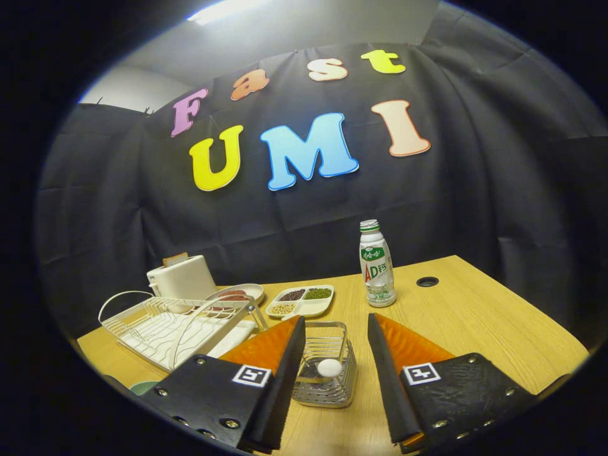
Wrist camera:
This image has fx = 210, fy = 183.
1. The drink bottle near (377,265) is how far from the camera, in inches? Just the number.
13.9
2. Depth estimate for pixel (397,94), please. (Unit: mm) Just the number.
606
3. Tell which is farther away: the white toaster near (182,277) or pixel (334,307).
white toaster near (182,277)
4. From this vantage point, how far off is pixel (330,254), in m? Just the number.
0.725
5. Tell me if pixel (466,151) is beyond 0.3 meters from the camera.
Yes.
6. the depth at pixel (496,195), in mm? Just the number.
469
